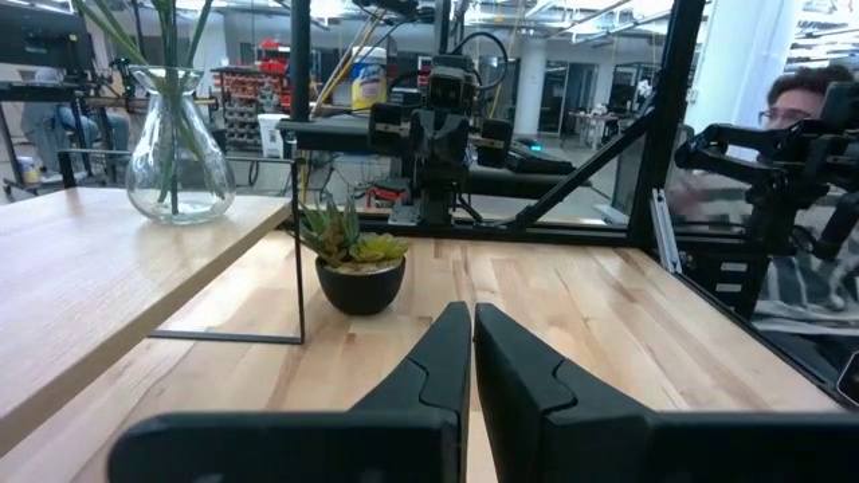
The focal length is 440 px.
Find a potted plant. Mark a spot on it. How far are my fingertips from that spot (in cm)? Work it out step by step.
Where the fingertips would meet: pixel (473, 321), depth ≈ 11.0 cm
Potted plant: pixel (363, 256), depth ≈ 53.2 cm
Ahead = object depth - fingertip depth = 53.2 - 11.0 = 42.2 cm
Right of the fingertips ≈ -9.6 cm
Down from the fingertips ≈ -0.5 cm
Straight-line distance = √(ahead² + right² + down²) = √(42.2² + (-9.6)² + (-0.5)²) = 43.3 cm
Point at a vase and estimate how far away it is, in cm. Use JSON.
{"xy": [180, 180], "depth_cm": 31.3}
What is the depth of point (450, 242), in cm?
77.2
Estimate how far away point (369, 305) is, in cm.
52.3
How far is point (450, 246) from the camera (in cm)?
75.1
